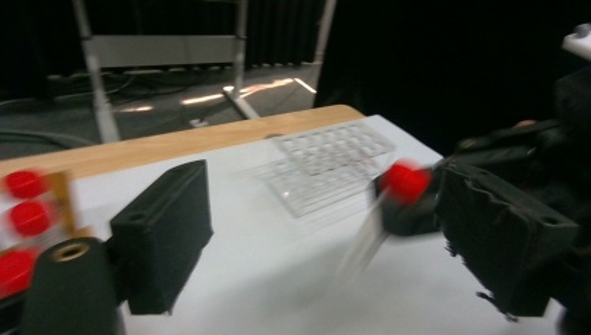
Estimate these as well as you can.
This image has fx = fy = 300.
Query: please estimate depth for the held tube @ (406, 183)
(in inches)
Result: ~6.1 in
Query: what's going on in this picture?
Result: a blurry tube with a red cap is held by a black gripper over a white table, with clear plastic racks behind it and more red-capped containers on the left.
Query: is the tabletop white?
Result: yes, the tabletop is white.
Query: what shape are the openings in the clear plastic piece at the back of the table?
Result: they look round.
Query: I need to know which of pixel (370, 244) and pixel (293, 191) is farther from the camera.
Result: pixel (293, 191)
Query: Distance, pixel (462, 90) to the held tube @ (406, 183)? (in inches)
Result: ~42.9 in
